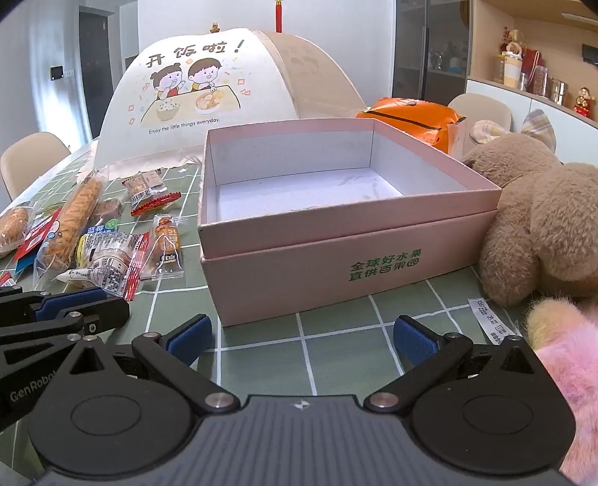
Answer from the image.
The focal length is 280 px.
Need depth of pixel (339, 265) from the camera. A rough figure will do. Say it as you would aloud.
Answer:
fifteen centimetres
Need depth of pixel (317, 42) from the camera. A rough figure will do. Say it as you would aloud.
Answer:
one hundred fifty-three centimetres
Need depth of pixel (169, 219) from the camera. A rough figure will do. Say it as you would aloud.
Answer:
twenty-one centimetres
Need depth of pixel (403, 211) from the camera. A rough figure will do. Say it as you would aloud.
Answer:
fourteen centimetres
